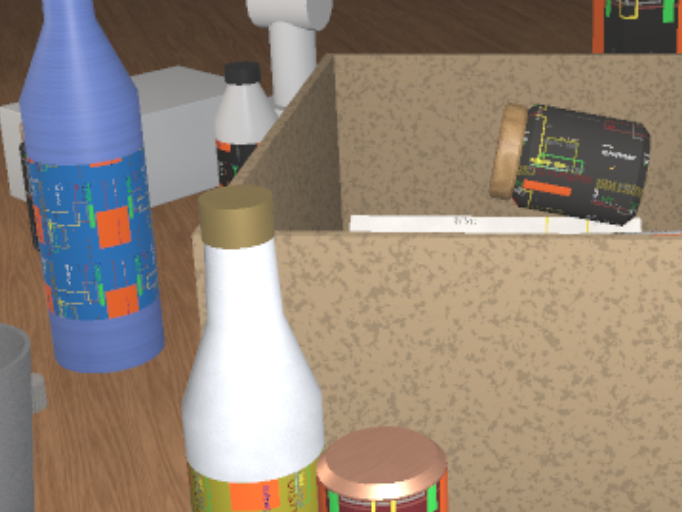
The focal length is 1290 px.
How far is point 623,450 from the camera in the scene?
0.67m

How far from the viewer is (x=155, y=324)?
3.017 feet

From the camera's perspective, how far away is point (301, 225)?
0.91 meters

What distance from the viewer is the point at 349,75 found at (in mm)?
1026

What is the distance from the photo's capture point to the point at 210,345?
1.782 feet

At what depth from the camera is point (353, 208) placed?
106.9 cm

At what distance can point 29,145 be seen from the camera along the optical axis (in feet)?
2.83

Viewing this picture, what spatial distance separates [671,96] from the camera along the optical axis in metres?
0.99

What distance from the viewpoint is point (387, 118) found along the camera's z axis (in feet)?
3.40
